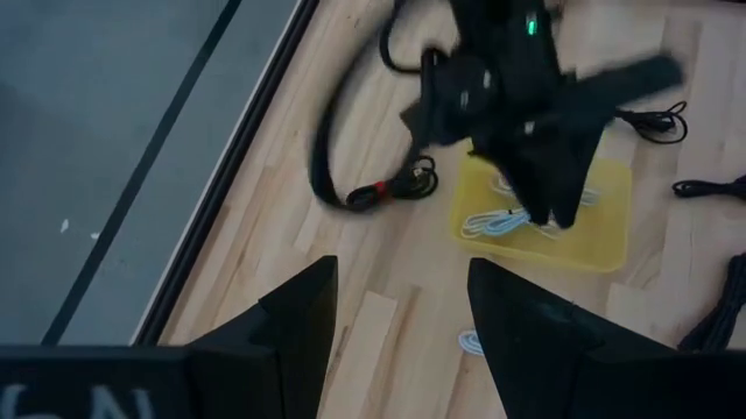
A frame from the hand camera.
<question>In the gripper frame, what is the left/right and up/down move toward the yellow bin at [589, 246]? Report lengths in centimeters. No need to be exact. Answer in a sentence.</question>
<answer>It's 26 centimeters to the right and 14 centimeters down in the gripper's frame.</answer>
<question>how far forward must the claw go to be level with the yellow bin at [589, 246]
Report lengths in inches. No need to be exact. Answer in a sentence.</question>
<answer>For the fingertips to be even with the yellow bin at [589, 246], the arm must advance 13 inches.</answer>
